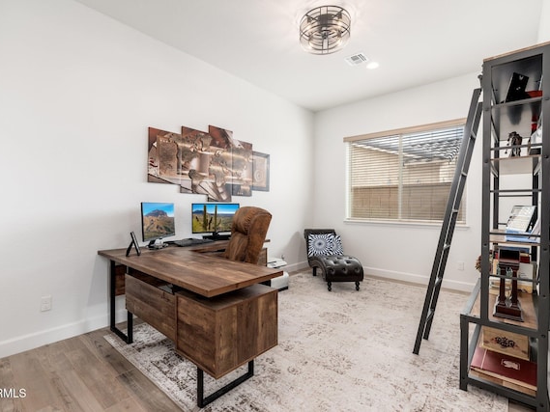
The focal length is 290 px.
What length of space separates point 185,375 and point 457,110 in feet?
14.6

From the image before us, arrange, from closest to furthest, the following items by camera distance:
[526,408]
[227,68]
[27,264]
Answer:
[526,408]
[27,264]
[227,68]

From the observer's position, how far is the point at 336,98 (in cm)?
477

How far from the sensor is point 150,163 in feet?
9.78

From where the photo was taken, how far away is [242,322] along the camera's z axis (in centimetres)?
160

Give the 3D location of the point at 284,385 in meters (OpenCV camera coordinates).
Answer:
(0.06, 1.18, 1.87)

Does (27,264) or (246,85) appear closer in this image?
(27,264)

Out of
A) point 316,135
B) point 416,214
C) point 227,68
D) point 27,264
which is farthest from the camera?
point 316,135

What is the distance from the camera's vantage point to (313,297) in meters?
3.60

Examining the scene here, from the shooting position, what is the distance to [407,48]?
3256mm

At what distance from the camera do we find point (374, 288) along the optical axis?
4053 millimetres

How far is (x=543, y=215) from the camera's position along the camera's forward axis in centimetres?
163

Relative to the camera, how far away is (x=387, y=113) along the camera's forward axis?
4.60 meters

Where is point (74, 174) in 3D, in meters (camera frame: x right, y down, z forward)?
(-1.76, -0.28, 2.46)

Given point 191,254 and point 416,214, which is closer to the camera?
point 191,254

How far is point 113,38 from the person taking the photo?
270 centimetres

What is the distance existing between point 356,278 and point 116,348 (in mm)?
2852

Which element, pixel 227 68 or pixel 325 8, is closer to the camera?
pixel 325 8

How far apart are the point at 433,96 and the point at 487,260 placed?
3.21 m

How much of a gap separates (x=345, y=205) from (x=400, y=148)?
1270 millimetres

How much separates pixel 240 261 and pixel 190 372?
0.85 metres

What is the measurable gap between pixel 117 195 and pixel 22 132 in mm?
858

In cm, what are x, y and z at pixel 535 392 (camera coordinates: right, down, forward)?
(148, 107, 168)
